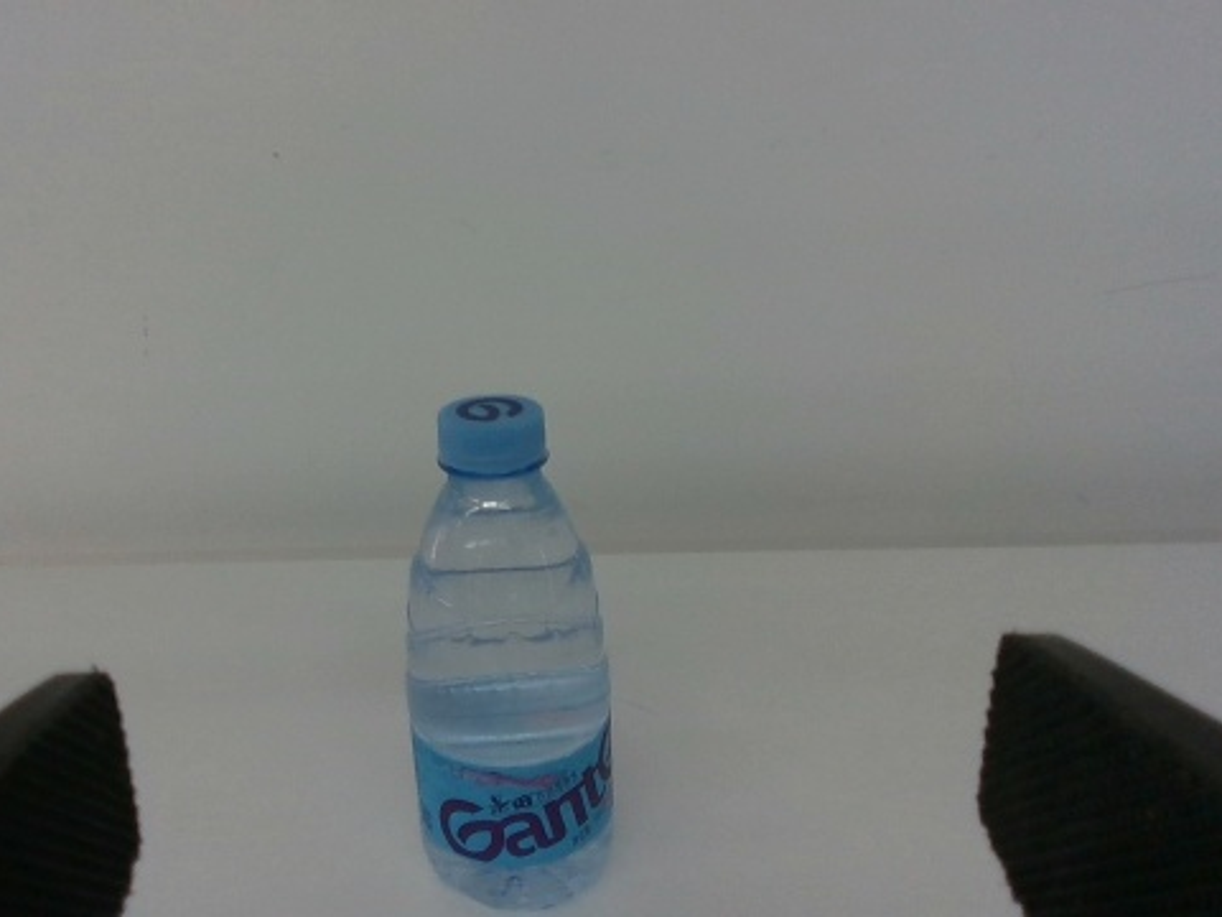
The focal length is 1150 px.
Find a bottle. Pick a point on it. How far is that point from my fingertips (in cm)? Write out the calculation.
Where the fingertips would meet: at (580, 763), depth ≈ 11.9 cm
Bottle: at (507, 658), depth ≈ 33.4 cm
Forward = object depth - fingertip depth = 33.4 - 11.9 = 21.5 cm
Right of the fingertips ≈ -0.9 cm
Down from the fingertips ≈ 2.7 cm
Total distance = √(forward² + right² + down²) = √(21.5² + (-0.9)² + 2.7²) = 21.7 cm
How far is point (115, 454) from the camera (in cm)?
65.5
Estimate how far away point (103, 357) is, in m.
0.632
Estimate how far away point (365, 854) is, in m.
0.403
